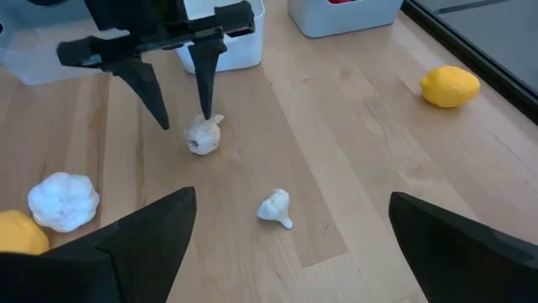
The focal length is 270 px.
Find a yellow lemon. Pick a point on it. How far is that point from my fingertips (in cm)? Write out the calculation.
Where the fingertips would meet: at (297, 199), depth ≈ 10.9 cm
Yellow lemon: at (450, 85), depth ≈ 33.9 cm
Forward = object depth − fingertip depth = 33.9 − 10.9 = 23.0 cm
Right of the fingertips ≈ 21.5 cm
Down from the fingertips ≈ -10.3 cm
Straight-line distance = √(forward² + right² + down²) = √(23.0² + 21.5² + (-10.3)²) = 33.1 cm
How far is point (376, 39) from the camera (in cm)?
46.4
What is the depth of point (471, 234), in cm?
7.1
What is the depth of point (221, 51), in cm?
27.5
